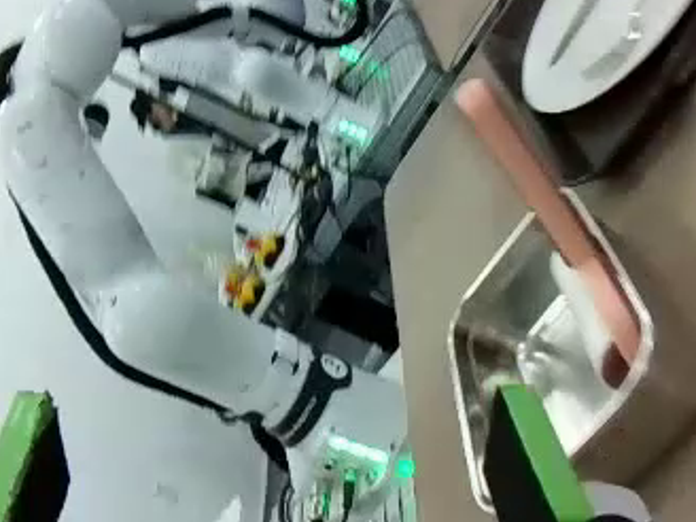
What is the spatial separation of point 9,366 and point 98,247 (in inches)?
104.35

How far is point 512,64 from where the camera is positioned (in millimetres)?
742

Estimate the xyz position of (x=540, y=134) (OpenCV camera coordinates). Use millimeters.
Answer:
(159, -102, 615)

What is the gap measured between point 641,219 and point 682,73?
0.338 ft

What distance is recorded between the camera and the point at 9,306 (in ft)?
10.915

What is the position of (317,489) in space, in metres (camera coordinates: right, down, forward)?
(-0.035, 0.281, 0.918)

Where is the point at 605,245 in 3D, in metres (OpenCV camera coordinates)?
(0.135, -0.007, 0.387)

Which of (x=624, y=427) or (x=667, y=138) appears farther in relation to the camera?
(x=667, y=138)

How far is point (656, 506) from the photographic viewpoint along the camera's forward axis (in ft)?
1.093

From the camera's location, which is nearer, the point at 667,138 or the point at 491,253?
the point at 667,138

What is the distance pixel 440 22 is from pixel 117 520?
231.8cm

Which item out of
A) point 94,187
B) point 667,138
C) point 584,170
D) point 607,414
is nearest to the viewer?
point 607,414

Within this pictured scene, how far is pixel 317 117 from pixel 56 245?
1.227 meters

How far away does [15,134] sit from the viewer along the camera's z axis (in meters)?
0.814

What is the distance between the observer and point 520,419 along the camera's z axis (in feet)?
0.421

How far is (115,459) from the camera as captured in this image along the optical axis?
3140mm

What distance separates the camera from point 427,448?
56.6 centimetres

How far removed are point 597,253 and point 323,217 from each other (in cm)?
169.5

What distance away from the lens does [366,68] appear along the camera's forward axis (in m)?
2.425

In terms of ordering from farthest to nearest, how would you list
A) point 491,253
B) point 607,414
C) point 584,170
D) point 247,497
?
1. point 247,497
2. point 491,253
3. point 584,170
4. point 607,414

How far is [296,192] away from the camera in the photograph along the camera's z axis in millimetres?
2403

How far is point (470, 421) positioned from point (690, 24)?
0.297m

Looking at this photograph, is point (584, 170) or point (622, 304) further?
point (584, 170)
